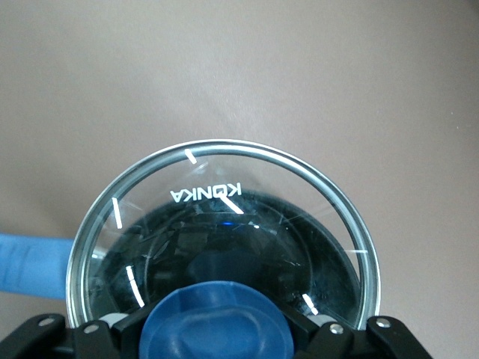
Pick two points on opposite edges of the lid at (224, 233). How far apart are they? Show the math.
Actual size ≈ 16.0 cm
Edge pixels: (77, 232), (368, 234)
Size in pixels = √((368 - 77)² + (234 - 232)²) = 291 px
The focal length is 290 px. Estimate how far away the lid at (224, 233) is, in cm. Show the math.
Distance from the camera = focal length · actual size / size in pixels = 290 · 16.0 / 291 = 15.9 cm
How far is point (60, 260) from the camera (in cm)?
17.5
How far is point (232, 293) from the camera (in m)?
0.116
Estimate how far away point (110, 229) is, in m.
0.164
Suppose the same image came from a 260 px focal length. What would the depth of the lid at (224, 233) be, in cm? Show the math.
Distance from the camera = focal length · actual size / size in pixels = 260 · 16.0 / 291 = 14.3 cm
